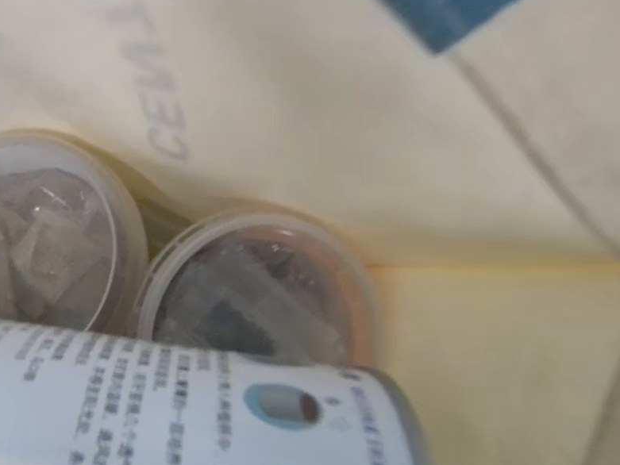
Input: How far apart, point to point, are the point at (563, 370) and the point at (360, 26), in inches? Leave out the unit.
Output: 2.6
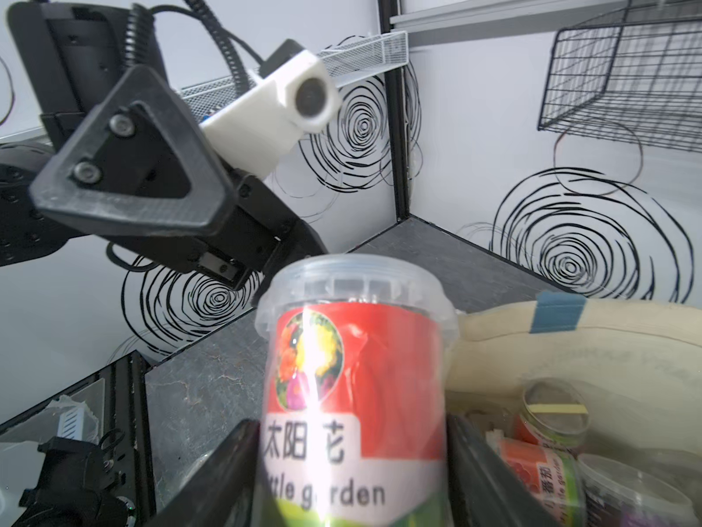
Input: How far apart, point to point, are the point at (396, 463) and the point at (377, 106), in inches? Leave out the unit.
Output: 29.6
